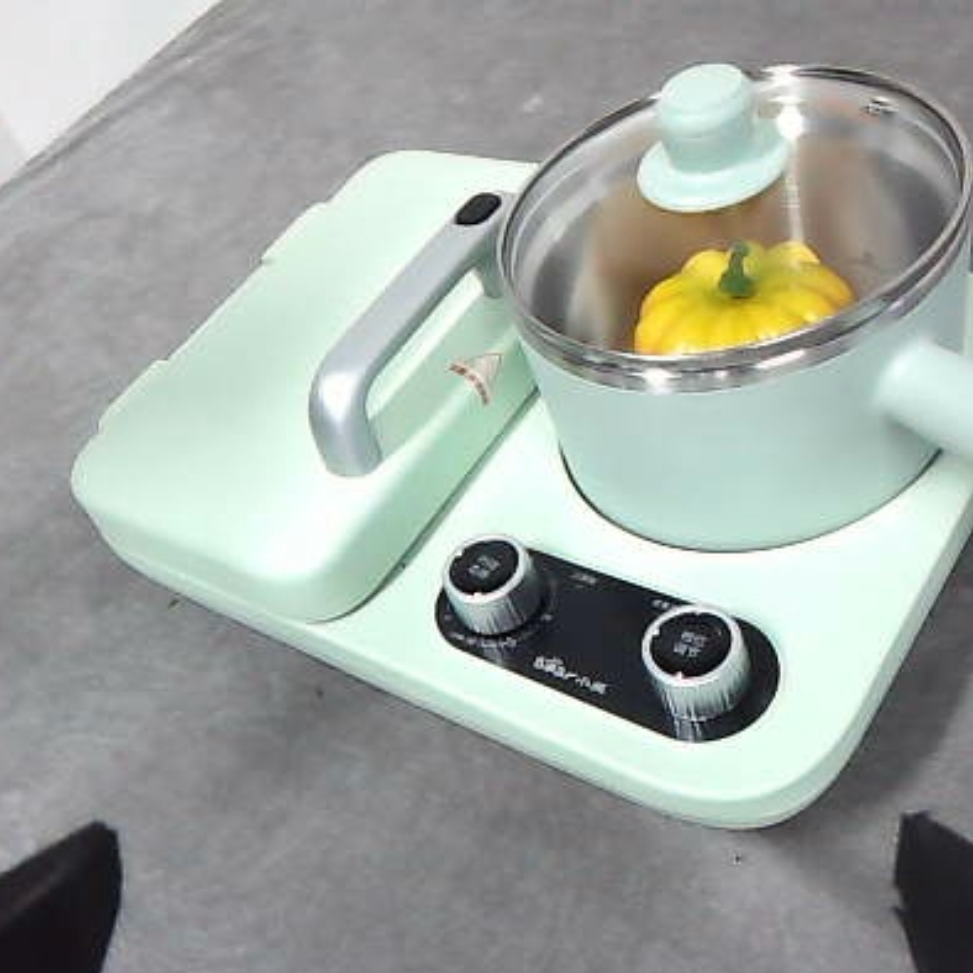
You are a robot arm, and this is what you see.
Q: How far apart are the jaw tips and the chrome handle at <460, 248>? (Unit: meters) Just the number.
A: 0.361
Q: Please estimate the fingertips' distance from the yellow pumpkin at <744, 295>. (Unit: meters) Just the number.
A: 0.322
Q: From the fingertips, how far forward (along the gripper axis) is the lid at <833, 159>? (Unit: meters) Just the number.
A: 0.304
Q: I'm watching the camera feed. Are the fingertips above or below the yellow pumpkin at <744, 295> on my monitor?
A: below
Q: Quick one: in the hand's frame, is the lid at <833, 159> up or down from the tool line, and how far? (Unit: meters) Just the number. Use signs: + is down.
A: -0.071
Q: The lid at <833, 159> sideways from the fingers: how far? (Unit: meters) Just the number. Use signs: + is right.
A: 0.112
